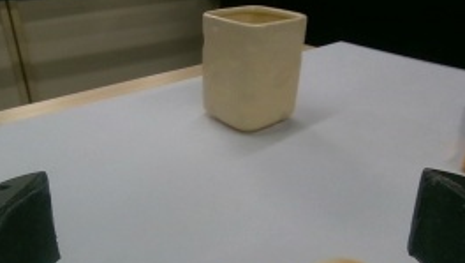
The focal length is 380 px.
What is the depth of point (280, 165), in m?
0.343
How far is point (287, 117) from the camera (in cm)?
41.2
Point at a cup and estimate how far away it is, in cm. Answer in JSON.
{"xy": [254, 34], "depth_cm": 33.5}
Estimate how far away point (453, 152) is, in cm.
35.9
